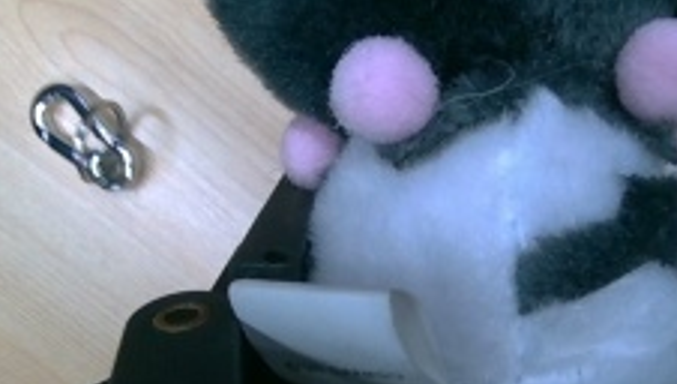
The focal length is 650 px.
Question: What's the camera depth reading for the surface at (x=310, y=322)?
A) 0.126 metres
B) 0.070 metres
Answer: B)

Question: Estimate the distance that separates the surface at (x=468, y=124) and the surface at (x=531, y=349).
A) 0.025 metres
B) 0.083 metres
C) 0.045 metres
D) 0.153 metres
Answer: A)

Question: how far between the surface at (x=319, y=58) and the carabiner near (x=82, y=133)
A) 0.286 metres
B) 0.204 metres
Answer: B)

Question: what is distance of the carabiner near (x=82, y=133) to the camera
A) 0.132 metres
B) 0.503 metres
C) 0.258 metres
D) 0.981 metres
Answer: C)

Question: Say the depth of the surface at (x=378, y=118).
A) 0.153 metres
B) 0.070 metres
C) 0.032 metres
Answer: B)

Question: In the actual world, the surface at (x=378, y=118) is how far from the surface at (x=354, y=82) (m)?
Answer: 0.005 metres

